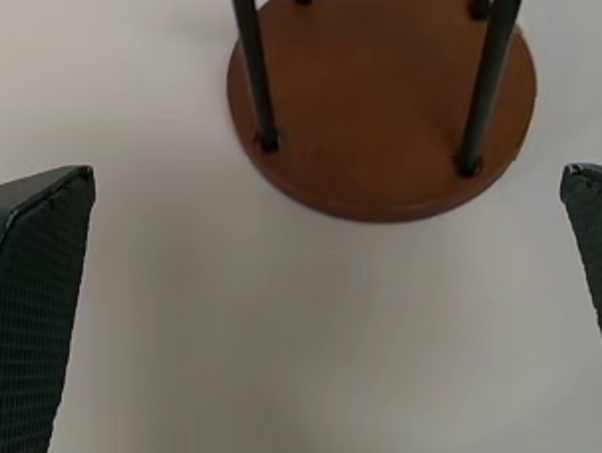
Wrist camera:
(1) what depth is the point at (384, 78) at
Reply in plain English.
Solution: Somewhere near 0.26 metres.
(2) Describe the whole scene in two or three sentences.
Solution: A round, reddish-brown base with dark rods rising from it sits on a plain, pale surface near the top of the photo. Two dark, textured gripper fingers reach in from the left and right edges, with empty space between them.
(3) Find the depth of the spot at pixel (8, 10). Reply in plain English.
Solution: That's 0.29 metres.
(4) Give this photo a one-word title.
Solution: Rods
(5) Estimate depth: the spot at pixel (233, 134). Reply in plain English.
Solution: Its depth is about 0.26 metres.
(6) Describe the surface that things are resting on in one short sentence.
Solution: It is a plain, smooth, off-white surface with soft shadows.
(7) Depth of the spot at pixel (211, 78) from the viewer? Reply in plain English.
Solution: 0.27 metres.
